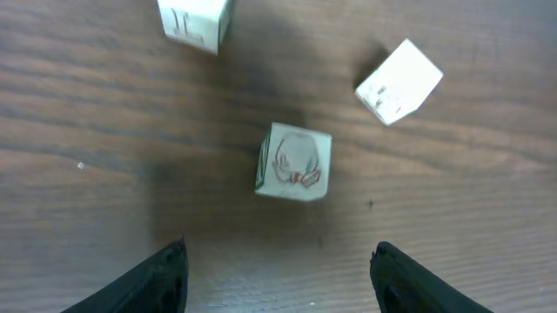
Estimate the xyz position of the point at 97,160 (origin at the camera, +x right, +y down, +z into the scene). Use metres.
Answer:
(-0.090, 0.001, 0.137)

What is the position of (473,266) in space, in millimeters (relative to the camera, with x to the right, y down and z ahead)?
(120, 68, 175)

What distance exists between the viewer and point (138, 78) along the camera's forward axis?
15.1 centimetres

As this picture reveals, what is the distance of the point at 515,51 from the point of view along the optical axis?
9.11 inches

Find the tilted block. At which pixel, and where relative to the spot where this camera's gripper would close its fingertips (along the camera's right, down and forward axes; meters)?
(399, 80), offset (0.066, -0.076, 0.059)

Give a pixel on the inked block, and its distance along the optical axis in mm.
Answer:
(196, 22), 142 mm

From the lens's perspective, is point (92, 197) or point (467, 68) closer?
point (92, 197)

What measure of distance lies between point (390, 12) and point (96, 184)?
0.220 meters

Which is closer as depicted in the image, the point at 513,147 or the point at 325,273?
the point at 325,273

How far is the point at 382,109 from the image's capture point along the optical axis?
174 mm

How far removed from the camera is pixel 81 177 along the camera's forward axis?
0.440 feet

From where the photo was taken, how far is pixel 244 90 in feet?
0.540

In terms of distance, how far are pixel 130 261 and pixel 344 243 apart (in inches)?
4.32

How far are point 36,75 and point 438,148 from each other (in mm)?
236

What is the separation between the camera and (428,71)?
15.9cm

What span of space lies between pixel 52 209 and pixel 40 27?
9.4 cm

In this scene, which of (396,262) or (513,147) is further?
(513,147)

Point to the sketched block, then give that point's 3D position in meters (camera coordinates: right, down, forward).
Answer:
[295, 163], at (0.007, 0.003, 0.129)

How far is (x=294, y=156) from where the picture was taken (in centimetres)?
13.0

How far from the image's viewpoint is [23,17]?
143mm
